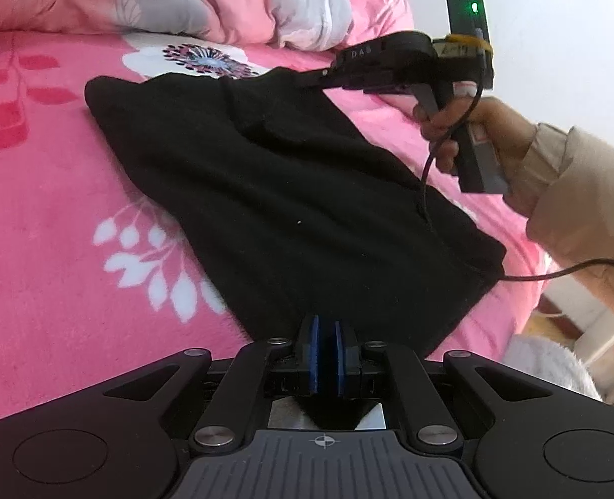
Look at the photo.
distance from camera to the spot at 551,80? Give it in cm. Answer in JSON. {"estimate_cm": 112.7}
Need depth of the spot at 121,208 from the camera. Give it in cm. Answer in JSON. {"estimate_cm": 18.0}
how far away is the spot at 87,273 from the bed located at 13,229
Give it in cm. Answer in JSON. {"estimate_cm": 4.8}
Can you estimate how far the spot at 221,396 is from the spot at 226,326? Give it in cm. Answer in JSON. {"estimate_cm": 7.7}
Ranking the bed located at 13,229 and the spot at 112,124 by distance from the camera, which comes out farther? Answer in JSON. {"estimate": "spot at 112,124"}
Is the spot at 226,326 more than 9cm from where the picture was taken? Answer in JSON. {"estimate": true}
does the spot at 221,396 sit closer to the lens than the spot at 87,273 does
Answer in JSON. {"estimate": true}
